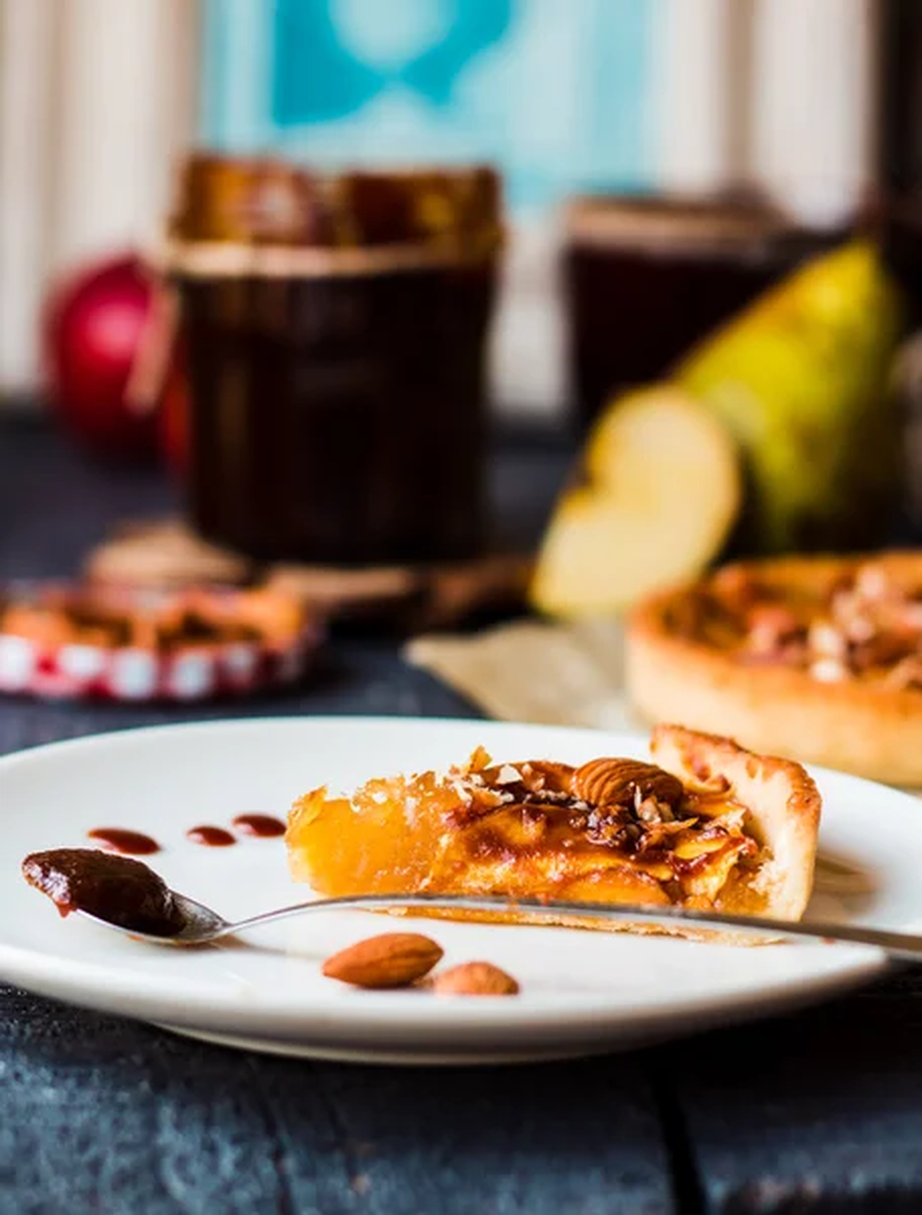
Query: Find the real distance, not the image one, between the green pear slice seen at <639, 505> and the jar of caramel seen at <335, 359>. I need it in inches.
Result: 3.6 inches
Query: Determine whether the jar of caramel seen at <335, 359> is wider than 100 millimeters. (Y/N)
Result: N
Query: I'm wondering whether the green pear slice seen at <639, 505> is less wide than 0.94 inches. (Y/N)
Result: N
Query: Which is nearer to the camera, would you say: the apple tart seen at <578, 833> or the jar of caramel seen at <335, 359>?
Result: the apple tart
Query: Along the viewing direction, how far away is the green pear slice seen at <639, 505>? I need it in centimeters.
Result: 80.8 centimeters
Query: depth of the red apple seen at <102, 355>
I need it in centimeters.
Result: 103.0 centimeters
